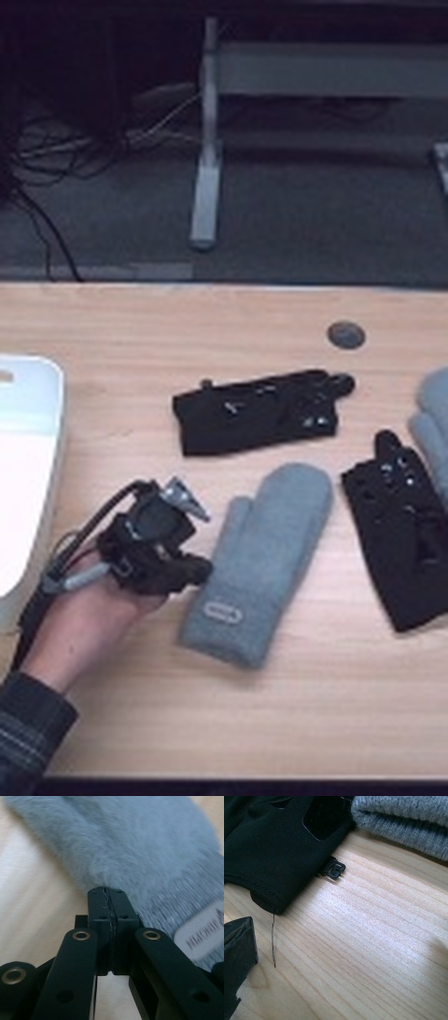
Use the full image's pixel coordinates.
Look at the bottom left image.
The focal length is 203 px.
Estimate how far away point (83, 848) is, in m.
0.113
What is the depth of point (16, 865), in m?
0.124
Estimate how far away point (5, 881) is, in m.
0.121
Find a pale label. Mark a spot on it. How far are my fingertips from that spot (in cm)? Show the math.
Where the fingertips would meet: at (108, 911), depth ≈ 11.2 cm
Pale label: at (210, 930), depth ≈ 12.6 cm
Forward = object depth - fingertip depth = 12.6 - 11.2 = 1.4 cm
Right of the fingertips ≈ 6.5 cm
Down from the fingertips ≈ 1.2 cm
Distance = sqrt(forward^2 + right^2 + down^2) = sqrt(1.4^2 + 6.5^2 + 1.2^2) = 6.8 cm
